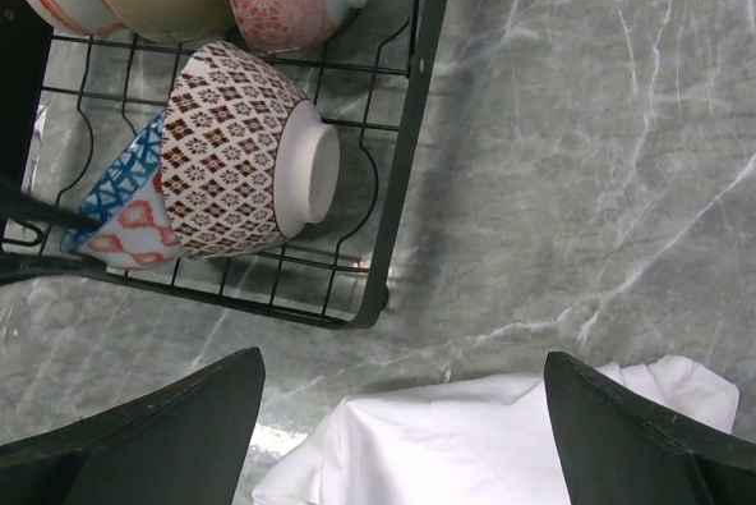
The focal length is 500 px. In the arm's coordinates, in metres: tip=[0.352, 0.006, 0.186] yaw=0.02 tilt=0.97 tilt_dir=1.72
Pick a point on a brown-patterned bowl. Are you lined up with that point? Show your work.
Brown-patterned bowl: at (250, 156)
Going straight down, the gripper lands at: (461, 351)
Offset right in the picture ≈ -0.087 m
Offset up in the picture ≈ 0.093 m
Picture right, in the arm's axes = (cos(yaw), sin(yaw)) = (cos(0.02), sin(0.02)) = (1.000, 0.020)
Picture up, in the arm's axes = (-sin(yaw), cos(yaw)) = (-0.020, 1.000)
Move = offset right · picture right + offset up · picture up = -0.087 · (1.000, 0.020) + 0.093 · (-0.020, 1.000) = (-0.089, 0.091) m
New position = tip + move = (0.352, 0.006) + (-0.089, 0.091) = (0.263, 0.097) m
Length of the move = √((-0.089)² + 0.091²) = 0.127 m
Lined up (within 0.02 m)? 0.127 ≥ 0.02, so no
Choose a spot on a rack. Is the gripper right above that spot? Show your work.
Rack: at (367, 79)
Going straight down, the gripper lands at: (461, 351)
Offset right in the picture ≈ -0.062 m
Offset up in the picture ≈ 0.182 m
Picture right, in the arm's axes = (cos(yaw), sin(yaw)) = (cos(0.02), sin(0.02)) = (1.000, 0.020)
Picture up, in the arm's axes = (-sin(yaw), cos(yaw)) = (-0.020, 1.000)
Move = offset right · picture right + offset up · picture up = -0.062 · (1.000, 0.020) + 0.182 · (-0.020, 1.000) = (-0.066, 0.181) m
New position = tip + move = (0.352, 0.006) + (-0.066, 0.181) = (0.286, 0.187) m
Length of the move = √((-0.066)² + 0.181²) = 0.193 m
Lined up (within 0.02 m)? 0.193 ≥ 0.02, so no
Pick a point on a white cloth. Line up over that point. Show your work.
White cloth: at (424, 500)
Going straight down, the gripper lands at: (461, 351)
Offset right in the picture ≈ -0.022 m
Offset up in the picture ≈ -0.092 m
Picture right, in the arm's axes = (cos(yaw), sin(yaw)) = (cos(0.02), sin(0.02)) = (1.000, 0.020)
Picture up, in the arm's axes = (-sin(yaw), cos(yaw)) = (-0.020, 1.000)
Move = offset right · picture right + offset up · picture up = -0.022 · (1.000, 0.020) + (-0.092) · (-0.020, 1.000) = (-0.020, -0.092) m
New position = tip + move = (0.352, 0.006) + (-0.020, -0.092) = (0.332, -0.086) m
Length of the move = √((-0.020)² + (-0.092)²) = 0.094 m
Lined up before the move (within 0.02 m)? 0.094 ≥ 0.02, so no
